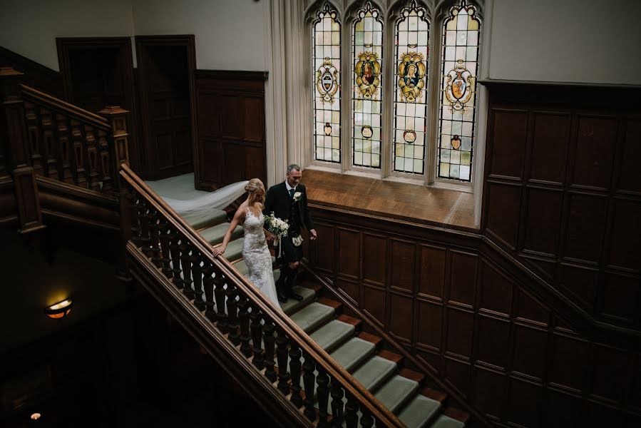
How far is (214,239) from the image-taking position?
7.90m

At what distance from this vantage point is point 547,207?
6.69 metres

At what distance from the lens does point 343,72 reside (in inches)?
330

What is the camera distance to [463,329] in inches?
299

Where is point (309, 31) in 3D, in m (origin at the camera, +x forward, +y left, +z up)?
(8.49, 0.15, 2.60)

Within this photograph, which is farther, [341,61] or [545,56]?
[341,61]

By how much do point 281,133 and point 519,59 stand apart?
343cm

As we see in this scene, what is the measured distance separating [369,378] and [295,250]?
6.13 feet

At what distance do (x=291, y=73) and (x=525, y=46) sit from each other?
3.27 m

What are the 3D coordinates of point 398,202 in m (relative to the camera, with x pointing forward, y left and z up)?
(7.86, -1.03, 0.15)

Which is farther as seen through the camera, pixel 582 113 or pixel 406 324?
pixel 406 324

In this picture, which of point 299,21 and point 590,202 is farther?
point 299,21

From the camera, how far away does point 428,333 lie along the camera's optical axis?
786 centimetres

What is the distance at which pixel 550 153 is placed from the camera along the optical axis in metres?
6.55

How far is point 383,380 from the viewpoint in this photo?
759 centimetres

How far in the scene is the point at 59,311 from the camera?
804cm

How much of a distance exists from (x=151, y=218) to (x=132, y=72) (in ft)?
13.3

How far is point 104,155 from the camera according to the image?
6.28m

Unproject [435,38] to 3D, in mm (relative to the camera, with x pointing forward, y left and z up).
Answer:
(7500, -1447, 2216)

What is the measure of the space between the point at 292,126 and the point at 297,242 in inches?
79.1

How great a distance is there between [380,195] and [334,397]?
3192 millimetres
